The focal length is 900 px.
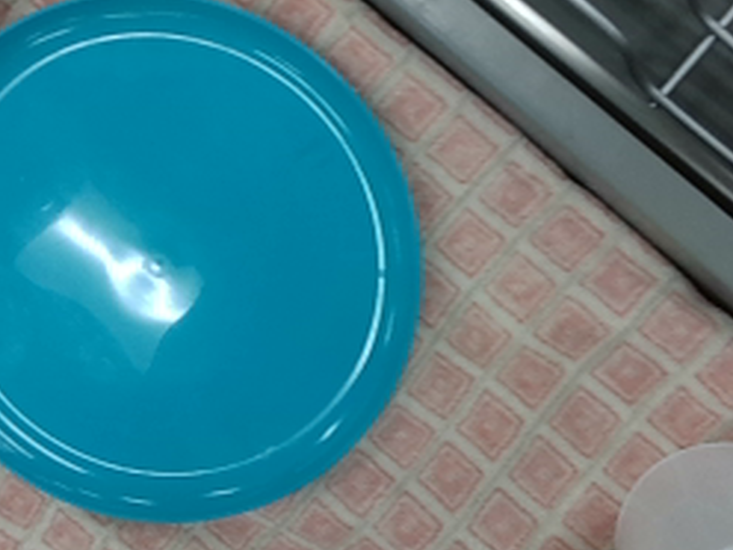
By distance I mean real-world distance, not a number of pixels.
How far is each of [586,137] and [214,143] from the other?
118 mm

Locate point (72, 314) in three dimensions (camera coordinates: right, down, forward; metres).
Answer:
(-0.100, 0.014, 0.308)

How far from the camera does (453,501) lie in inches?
12.10

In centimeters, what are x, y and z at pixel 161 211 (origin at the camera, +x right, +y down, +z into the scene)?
(-6.9, -2.1, 30.1)

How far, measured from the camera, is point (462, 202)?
29.8 cm

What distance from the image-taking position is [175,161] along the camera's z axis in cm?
29.9

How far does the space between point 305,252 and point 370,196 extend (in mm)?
29

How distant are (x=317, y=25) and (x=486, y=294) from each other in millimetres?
103

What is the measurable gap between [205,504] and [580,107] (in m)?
0.179

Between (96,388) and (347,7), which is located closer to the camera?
(347,7)

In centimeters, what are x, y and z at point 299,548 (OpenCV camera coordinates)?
(-2.3, 9.6, 32.0)

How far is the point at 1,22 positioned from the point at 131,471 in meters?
0.157

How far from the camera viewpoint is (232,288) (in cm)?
30.3

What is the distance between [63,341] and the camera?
0.309 m

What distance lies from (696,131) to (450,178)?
104 millimetres

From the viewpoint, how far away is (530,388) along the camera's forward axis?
307 millimetres

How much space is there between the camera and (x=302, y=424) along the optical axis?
1.001ft

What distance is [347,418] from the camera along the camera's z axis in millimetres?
302

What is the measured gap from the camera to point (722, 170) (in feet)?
0.875
